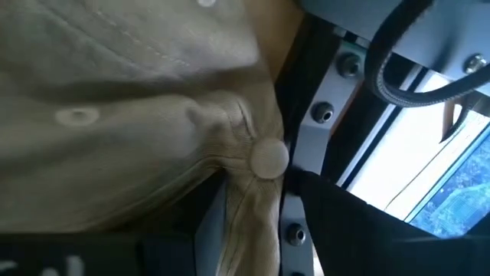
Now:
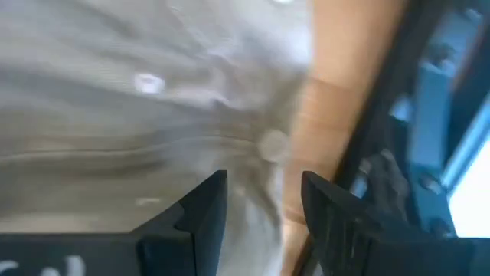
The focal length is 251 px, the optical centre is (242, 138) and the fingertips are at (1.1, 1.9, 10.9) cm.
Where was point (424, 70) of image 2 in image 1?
[305, 126]
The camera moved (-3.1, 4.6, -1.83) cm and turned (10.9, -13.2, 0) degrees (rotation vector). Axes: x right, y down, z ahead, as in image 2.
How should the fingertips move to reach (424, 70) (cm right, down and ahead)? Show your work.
Same point in image 1: (305, 126)
Lens distortion: small
Without the rotation = (305, 126) rotated by (-10.9, 13.2, 0) degrees = (373, 175)
Parallax in y = 175 - 70 = 105 px
Pixels from centre = 175 - 138 = 37 px
Depth = (focal length · move down - pixels from centre · move ahead) / parallax = (251 · 4.6 - 37 · (-1.83)) / 105 = (1154.6 - (-67.71)) / 105 = 1222.31 / 105 = 11.6 cm
Right of the camera = (x - centre x) · depth / focal length = (424 - 242) · 11.6 / 251 = 8.4 cm
Down from the camera = (y - centre y) · depth / focal length = (70 - 138) · 11.6 / 251 = -3.1 cm
Offset = (right, down, depth) - fingertips = (8.4, -3.1, 11.6) - (1.1, 1.9, 10.9) = (7.3, -5.0, 0.7) cm
Would the fingertips close on that exact spot? no
